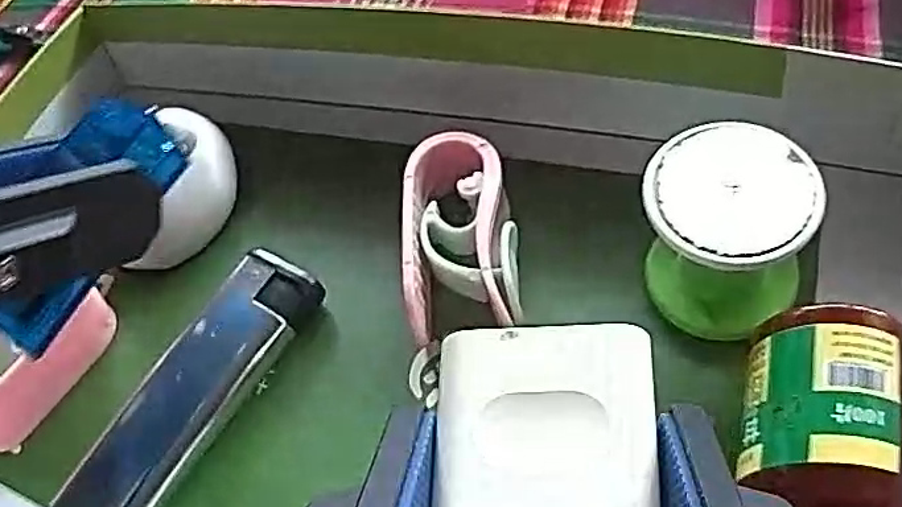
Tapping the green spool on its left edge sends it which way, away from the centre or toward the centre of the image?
away from the centre
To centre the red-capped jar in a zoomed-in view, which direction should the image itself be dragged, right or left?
left
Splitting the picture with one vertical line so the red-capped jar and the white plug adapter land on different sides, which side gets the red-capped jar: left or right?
right
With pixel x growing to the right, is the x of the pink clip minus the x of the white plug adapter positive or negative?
negative
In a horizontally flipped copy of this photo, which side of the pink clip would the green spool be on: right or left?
left
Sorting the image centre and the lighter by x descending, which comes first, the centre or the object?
the centre
